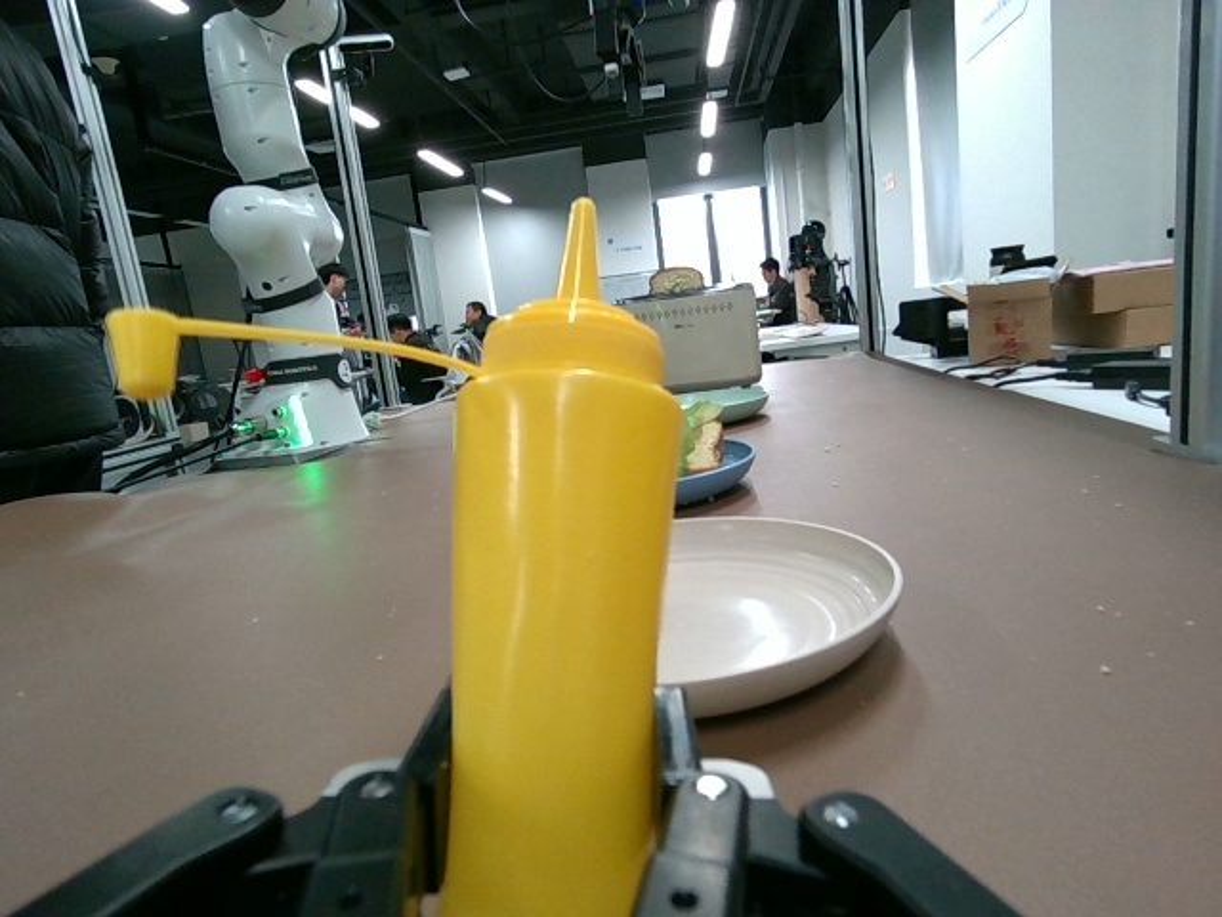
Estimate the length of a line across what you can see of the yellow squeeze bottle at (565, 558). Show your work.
Physical size ≈ 3.6 cm
Opposite edges: (454, 555), (664, 562)
Size in the image = √((664 - 454)² + (562 - 555)²) = 210 px
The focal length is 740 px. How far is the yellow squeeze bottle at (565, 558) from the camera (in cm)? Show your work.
Depth = focal length · physical size / size in the image = 740 · 3.6 / 210 = 12.7 cm
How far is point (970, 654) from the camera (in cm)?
29.2
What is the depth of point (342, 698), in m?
0.32
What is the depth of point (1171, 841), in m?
0.19
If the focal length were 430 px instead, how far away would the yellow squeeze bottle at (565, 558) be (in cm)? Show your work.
Depth = focal length · physical size / size in the image = 430 · 3.6 / 210 = 7.4 cm
